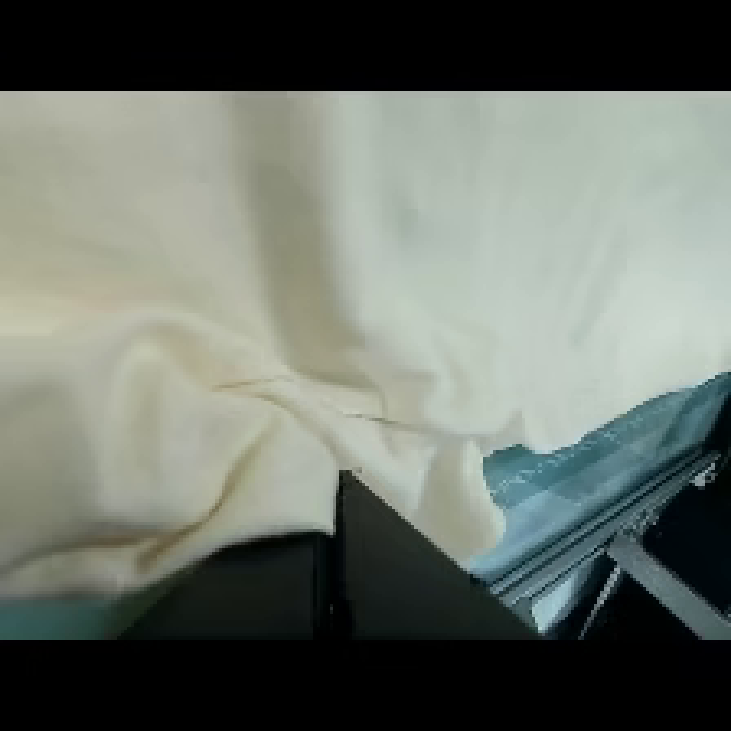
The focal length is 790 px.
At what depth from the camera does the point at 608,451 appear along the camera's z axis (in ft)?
1.497

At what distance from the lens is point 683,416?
0.552 m

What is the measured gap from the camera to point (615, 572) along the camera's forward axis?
1.691ft

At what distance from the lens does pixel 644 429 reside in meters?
0.488

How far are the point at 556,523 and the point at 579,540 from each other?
4.0 cm

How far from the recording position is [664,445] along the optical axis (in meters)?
0.552

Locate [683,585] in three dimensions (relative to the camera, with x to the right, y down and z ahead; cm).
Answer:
(22.0, 13.3, 50.2)

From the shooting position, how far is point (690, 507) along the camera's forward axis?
0.585 m

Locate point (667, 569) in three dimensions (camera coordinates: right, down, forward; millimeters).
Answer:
(212, 124, 508)

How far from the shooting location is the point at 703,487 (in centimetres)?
60.7

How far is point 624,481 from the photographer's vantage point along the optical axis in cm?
51.5

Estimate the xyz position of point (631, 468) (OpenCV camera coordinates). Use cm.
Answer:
(19.0, 5.9, 51.2)

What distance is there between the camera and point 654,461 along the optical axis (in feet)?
1.817

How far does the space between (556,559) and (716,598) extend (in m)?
0.164
